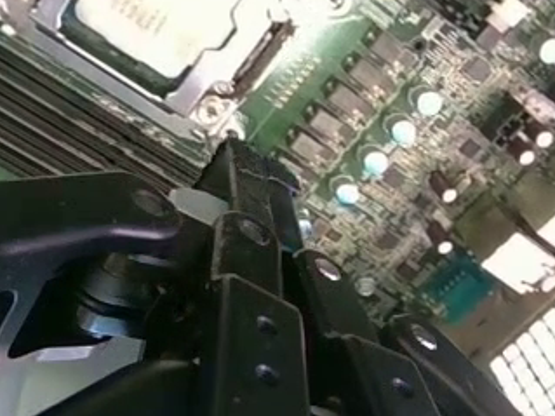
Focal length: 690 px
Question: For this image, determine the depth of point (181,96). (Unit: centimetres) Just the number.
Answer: 22.2

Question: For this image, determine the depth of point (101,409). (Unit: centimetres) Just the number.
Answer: 7.3

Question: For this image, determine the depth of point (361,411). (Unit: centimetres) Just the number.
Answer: 9.0

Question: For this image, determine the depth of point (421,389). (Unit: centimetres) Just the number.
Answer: 9.7

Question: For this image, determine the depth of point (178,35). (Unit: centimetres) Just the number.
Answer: 21.2

